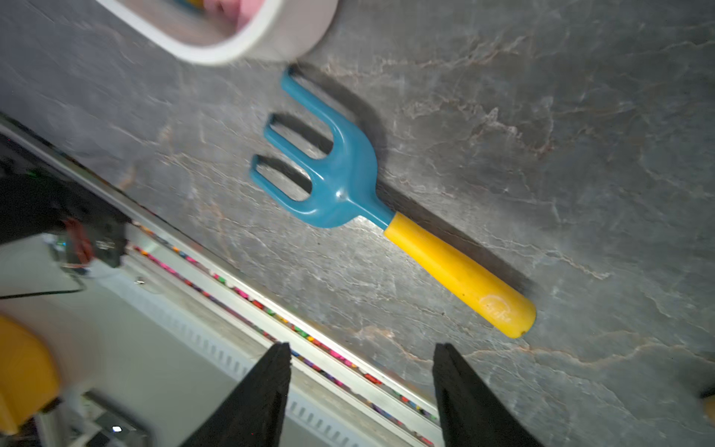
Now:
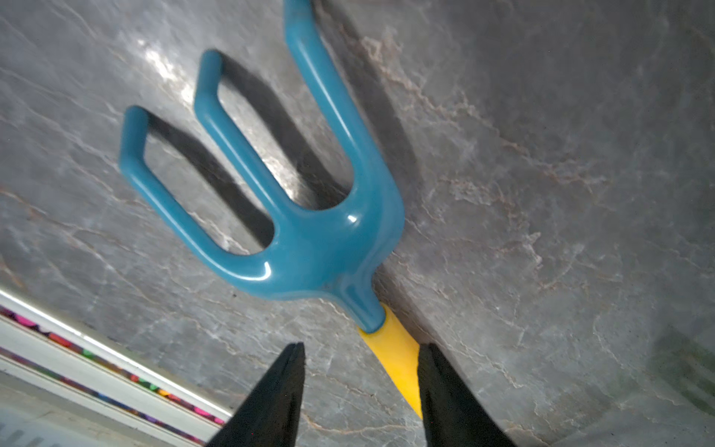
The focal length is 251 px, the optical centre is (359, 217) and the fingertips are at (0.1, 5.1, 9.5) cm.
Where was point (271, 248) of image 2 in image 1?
[312, 191]
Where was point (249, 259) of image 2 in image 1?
[305, 201]
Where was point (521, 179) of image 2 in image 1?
[450, 79]
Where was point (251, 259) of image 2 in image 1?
[306, 201]
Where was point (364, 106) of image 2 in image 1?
[333, 97]
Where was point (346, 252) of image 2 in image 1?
[342, 173]
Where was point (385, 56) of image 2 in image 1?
[333, 68]
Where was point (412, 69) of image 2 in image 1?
[348, 64]
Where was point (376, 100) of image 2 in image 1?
[339, 90]
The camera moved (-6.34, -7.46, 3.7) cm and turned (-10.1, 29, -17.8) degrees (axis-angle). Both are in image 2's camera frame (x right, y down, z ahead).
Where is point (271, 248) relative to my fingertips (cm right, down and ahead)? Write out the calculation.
Match in image 1: (312, 191)
Lens distortion: small
With the camera's turn undone = (312, 191) rotated by (10.1, -29, 17.8) degrees = (171, 90)
Disparity in y = 90 - 248 = -158 px
Pixels from centre = 90 - 217 = -127 px
Depth = (focal length * move down - pixels from centre * move ahead) / disparity = (251 * (-7.46) - (-127) * 3.7) / (-158) = (-1872.46 - (-469.9)) / (-158) = -1402.56 / (-158) = 8.9 cm
Right of the camera = (x - centre x) * depth / focal length = (271 - 359) * 8.9 / 251 = -3.1 cm
Down from the camera = (y - centre y) * depth / focal length = (248 - 217) * 8.9 / 251 = 1.1 cm
From the fingertips = (right, down, depth) - fingertips = (-3.1, 1.1, 8.9) - (0.1, 5.1, 9.5) = (-3.2, -4.0, -0.6) cm
Between the fingers? no
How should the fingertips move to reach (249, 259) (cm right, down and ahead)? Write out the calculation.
Match in image 1: (305, 201)
Lens distortion: small
With the camera's turn undone = (305, 201) rotated by (10.1, -29, 17.8) degrees = (156, 98)
Disparity in y = 98 - 259 = -161 px
Pixels from centre = 98 - 217 = -119 px
Depth = (focal length * move down - pixels from centre * move ahead) / disparity = (251 * (-7.46) - (-119) * 3.7) / (-161) = (-1872.46 - (-440.3)) / (-161) = -1432.16 / (-161) = 8.9 cm
Right of the camera = (x - centre x) * depth / focal length = (249 - 359) * 8.9 / 251 = -3.9 cm
Down from the camera = (y - centre y) * depth / focal length = (259 - 217) * 8.9 / 251 = 1.5 cm
From the fingertips = (right, down, depth) - fingertips = (-3.9, 1.5, 8.9) - (0.1, 5.1, 9.5) = (-4.0, -3.6, -0.6) cm
Between the fingers? no
